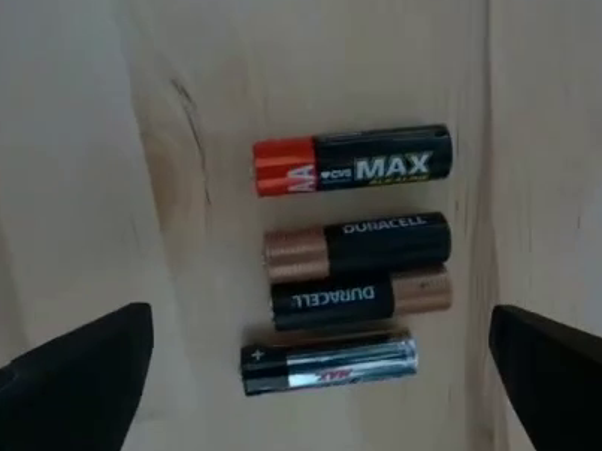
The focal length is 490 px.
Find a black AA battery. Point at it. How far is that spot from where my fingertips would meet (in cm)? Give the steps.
Where the fingertips would meet: pixel (324, 320), depth: about 10.9 cm
Black AA battery: pixel (374, 356), depth: about 13.6 cm
Ahead = object depth - fingertip depth = 13.6 - 10.9 = 2.7 cm
Right of the fingertips: about 1.7 cm
Down from the fingertips: about 1.5 cm
Straight-line distance = sqrt(ahead^2 + right^2 + down^2) = sqrt(2.7^2 + 1.7^2 + 1.5^2) = 3.5 cm
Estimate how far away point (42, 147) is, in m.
0.13
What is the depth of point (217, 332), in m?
0.14
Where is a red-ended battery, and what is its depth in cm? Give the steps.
Location: (348, 160)
Opposite edges: (254, 169), (452, 149)
Apparent size = sqrt((452 - 254)^2 + (169 - 149)^2) = 199 px
True size: about 4.9 cm
Distance = focal length * true size / apparent size = 490 * 4.9 / 199 = 12.1 cm
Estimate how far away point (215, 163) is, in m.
0.13
